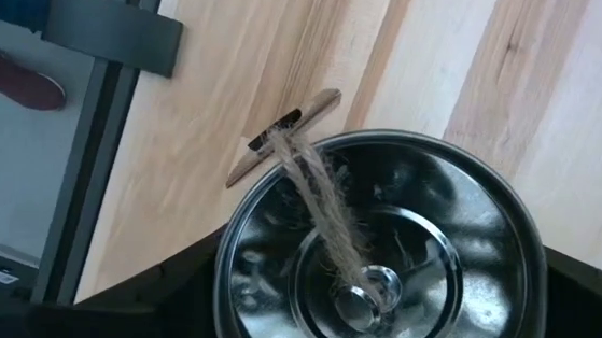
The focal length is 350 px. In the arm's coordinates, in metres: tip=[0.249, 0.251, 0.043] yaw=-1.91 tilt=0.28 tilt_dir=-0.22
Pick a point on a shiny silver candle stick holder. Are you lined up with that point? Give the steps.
Shiny silver candle stick holder: at (380, 256)
Going straight down, the gripper lands at: (366, 238)
Gap right in the image ≈ 0.001 m
Gap up in the image ≈ 0.004 m
Image right, in the arm's axes = (cos(yaw), sin(yaw)) = (cos(-1.91), sin(-1.91)) = (-0.333, -0.943)
Image up, in the arm's axes = (-sin(yaw), cos(yaw)) = (0.943, -0.333)
Move = gap right × image right + gap up × image up = 0.001 × (-0.333, -0.943) + 0.004 × (0.943, -0.333) = (0.003, -0.002) m
Target = tip + move = (0.249, 0.251) + (0.003, -0.002) = (0.252, 0.249) m
Distance to move = √(0.003² + (-0.002)²) = 0.004 m
Lined up (within 0.02 m)? 0.004 < 0.02, so yes
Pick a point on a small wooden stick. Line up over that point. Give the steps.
Small wooden stick: at (320, 106)
Going straight down, the gripper lands at: (366, 238)
Gap right in the image ≈ -0.019 m
Gap up in the image ≈ 0.046 m
Image right, in the arm's axes = (cos(yaw), sin(yaw)) = (cos(-1.91), sin(-1.91)) = (-0.333, -0.943)
Image up, in the arm's axes = (-sin(yaw), cos(yaw)) = (0.943, -0.333)
Move = gap right × image right + gap up × image up = -0.019 × (-0.333, -0.943) + 0.046 × (0.943, -0.333) = (0.050, 0.003) m
Target = tip + move = (0.249, 0.251) + (0.050, 0.003) = (0.299, 0.254) m
Distance to move = √(0.050² + 0.003²) = 0.050 m
Lined up already (within 0.02 m)? 0.050 ≥ 0.02, so no
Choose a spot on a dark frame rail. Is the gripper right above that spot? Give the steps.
Dark frame rail: at (93, 155)
Going straight down, the gripper lands at: (366, 238)
Gap right in the image ≈ -0.128 m
Gap up in the image ≈ 0.024 m
Image right, in the arm's axes = (cos(yaw), sin(yaw)) = (cos(-1.91), sin(-1.91)) = (-0.333, -0.943)
Image up, in the arm's axes = (-sin(yaw), cos(yaw)) = (0.943, -0.333)
Move = gap right × image right + gap up × image up = -0.128 × (-0.333, -0.943) + 0.024 × (0.943, -0.333) = (0.065, 0.113) m
Target = tip + move = (0.249, 0.251) + (0.065, 0.113) = (0.314, 0.364) m
Distance to move = √(0.065² + 0.113²) = 0.130 m
Lined up (within 0.02 m)? 0.130 ≥ 0.02, so no
